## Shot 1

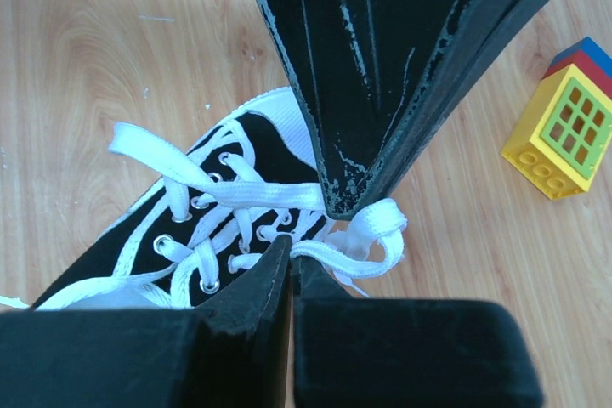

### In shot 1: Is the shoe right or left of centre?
Left.

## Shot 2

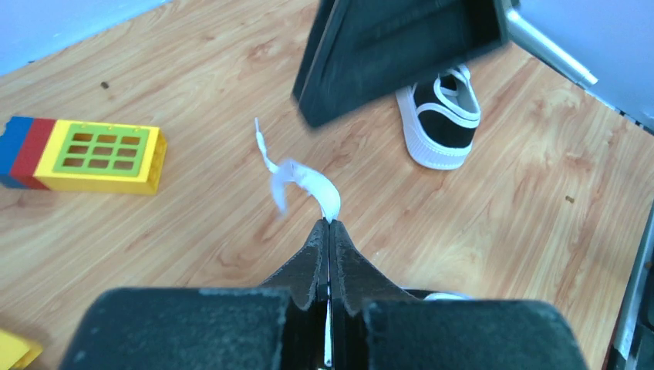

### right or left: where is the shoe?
Right.

